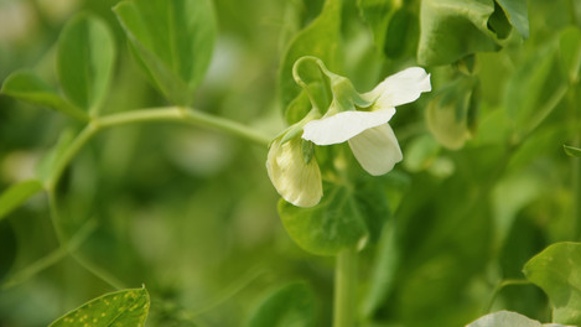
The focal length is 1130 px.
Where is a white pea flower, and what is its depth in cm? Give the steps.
Pixel: (371, 122)
Edges: (320, 145), (429, 76)
Size in the image = √((429 - 320)² + (145 - 76)²) = 129 px
Physical size ≈ 3.0 cm
Distance from the camera = focal length · physical size / size in the image = 1130 · 3.0 / 129 = 26.3 cm
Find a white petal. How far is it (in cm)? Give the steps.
Pixel: (345, 125)
Edges: (301, 136), (394, 112)
Size in the image = √((394 - 301)² + (136 - 112)²) = 96 px
Physical size ≈ 2.2 cm
Distance from the camera = focal length · physical size / size in the image = 1130 · 2.2 / 96 = 25.9 cm
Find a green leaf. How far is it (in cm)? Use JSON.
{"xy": [171, 24], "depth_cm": 33.7}
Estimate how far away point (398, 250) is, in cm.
35.8
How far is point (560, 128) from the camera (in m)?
0.346
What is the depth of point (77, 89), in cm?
35.3
